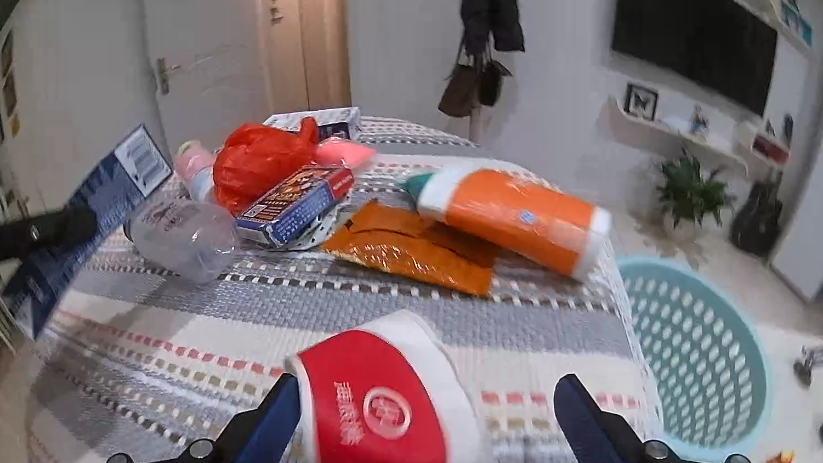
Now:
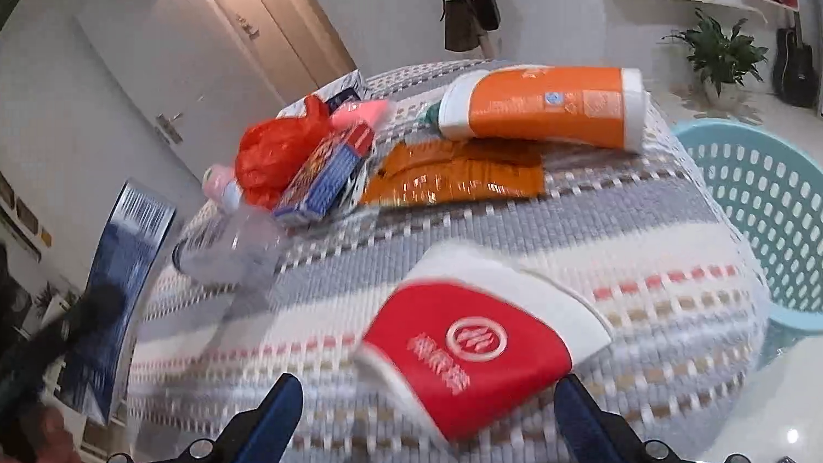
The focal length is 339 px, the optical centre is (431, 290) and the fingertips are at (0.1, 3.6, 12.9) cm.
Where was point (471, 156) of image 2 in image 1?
[434, 240]
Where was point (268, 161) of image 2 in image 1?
[250, 168]
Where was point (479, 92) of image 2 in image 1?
[464, 186]
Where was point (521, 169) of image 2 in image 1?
[473, 267]
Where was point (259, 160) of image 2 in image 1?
[241, 163]
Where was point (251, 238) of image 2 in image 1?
[208, 237]
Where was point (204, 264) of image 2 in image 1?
[154, 241]
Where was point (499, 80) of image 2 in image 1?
[484, 181]
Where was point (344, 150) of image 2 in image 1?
[322, 189]
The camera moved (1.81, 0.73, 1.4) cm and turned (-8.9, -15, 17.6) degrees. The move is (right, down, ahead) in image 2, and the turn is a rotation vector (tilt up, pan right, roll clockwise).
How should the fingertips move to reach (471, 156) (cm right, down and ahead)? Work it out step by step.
Same point in image 1: (434, 240)
Lens distortion: too large to triangulate
Depth by eye: about 19.5 cm
Right of the camera: about 2.4 cm
Down from the camera: about -8.2 cm
From the fingertips = (right, down, depth) - fingertips = (2.4, -8.2, 19.5) - (0.1, 3.6, 12.9) = (2.3, -11.8, 6.6) cm
Between the fingers? no
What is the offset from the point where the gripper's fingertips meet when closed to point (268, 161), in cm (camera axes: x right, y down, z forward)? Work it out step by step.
Same point in image 1: (250, 168)
Lens distortion: too large to triangulate
Depth by eye: about 22.8 cm
Right of the camera: about -12.7 cm
Down from the camera: about -10.0 cm
From the fingertips = (right, down, depth) - fingertips = (-12.7, -10.0, 22.8) - (0.1, 3.6, 12.9) = (-12.8, -13.6, 9.9) cm
Between the fingers? no
